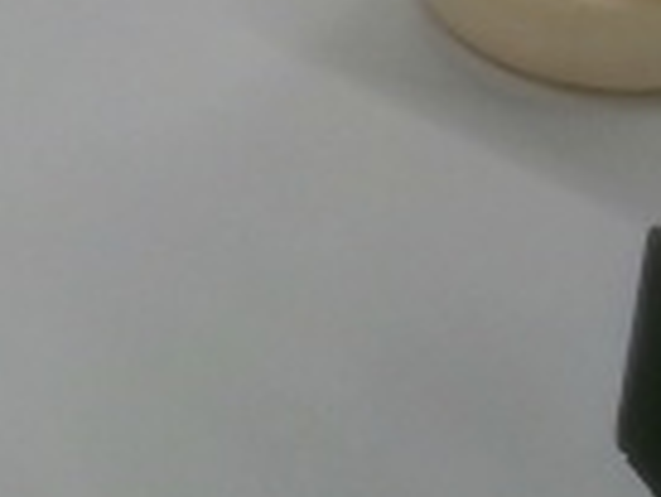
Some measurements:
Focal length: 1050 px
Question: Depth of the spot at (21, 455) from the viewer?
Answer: 205 mm

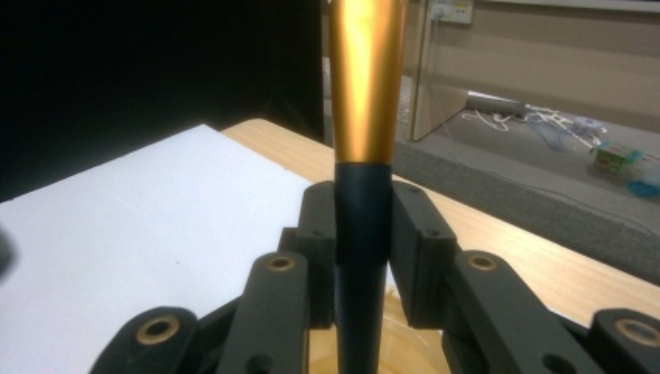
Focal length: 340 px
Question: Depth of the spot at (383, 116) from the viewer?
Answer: 81 mm

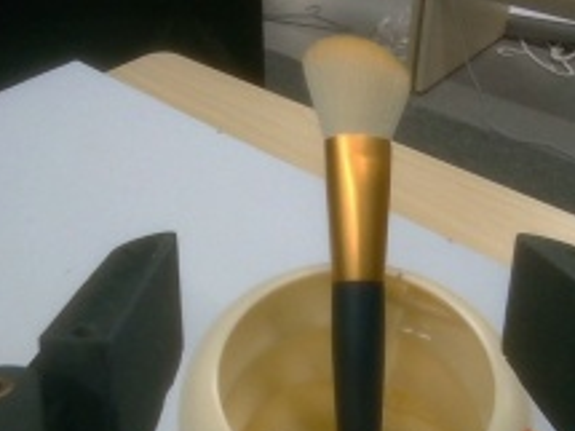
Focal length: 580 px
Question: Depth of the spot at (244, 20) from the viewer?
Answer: 1367 mm

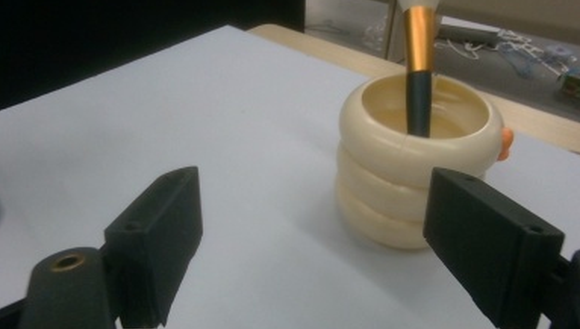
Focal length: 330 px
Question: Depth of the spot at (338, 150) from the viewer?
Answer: 248 mm

